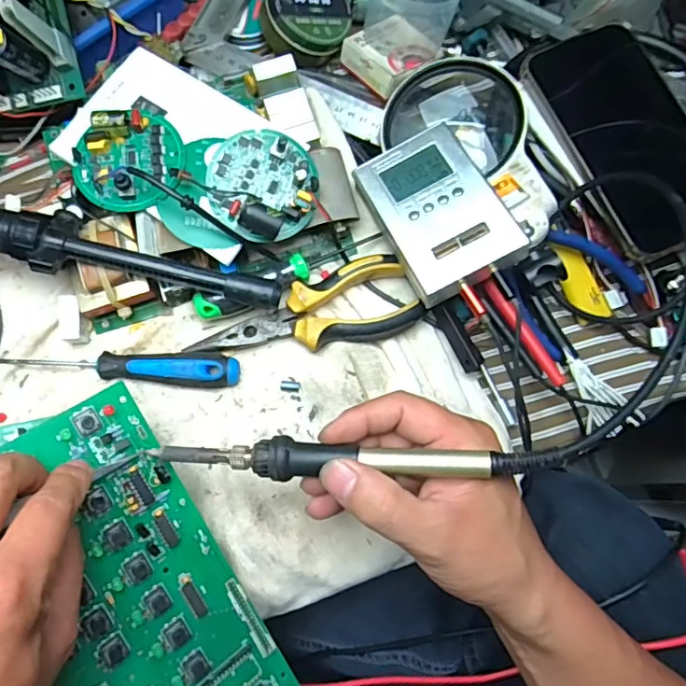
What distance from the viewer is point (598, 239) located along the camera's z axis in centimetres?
39.8

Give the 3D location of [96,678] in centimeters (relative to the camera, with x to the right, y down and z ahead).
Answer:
(-12.9, 17.4, 27.4)

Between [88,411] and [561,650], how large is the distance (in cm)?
27.0

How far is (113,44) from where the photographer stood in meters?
0.380

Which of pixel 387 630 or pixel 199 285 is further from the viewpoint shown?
pixel 387 630

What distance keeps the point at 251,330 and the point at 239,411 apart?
2.10 inches

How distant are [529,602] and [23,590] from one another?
0.226 m

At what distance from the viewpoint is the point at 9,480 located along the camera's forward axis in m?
0.216

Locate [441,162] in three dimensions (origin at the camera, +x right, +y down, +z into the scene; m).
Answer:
(0.061, -0.114, 0.354)

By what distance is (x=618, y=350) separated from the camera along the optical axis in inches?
16.02

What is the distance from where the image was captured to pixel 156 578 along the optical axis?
0.294 m

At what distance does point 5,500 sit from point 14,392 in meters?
0.165

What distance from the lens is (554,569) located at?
11.45 inches

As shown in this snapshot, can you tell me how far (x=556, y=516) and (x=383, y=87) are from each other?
324 millimetres

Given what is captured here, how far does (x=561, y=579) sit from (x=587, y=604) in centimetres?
2.0

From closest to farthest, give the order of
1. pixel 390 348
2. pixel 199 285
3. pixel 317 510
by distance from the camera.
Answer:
pixel 317 510
pixel 199 285
pixel 390 348

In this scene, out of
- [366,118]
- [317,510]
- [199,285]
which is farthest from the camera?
[366,118]

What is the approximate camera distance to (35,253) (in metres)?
0.310

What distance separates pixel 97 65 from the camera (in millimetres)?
381

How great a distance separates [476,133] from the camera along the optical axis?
0.442 meters

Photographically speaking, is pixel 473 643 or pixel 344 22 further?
pixel 344 22

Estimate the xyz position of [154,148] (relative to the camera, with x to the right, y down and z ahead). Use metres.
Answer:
(-0.122, -0.125, 0.342)
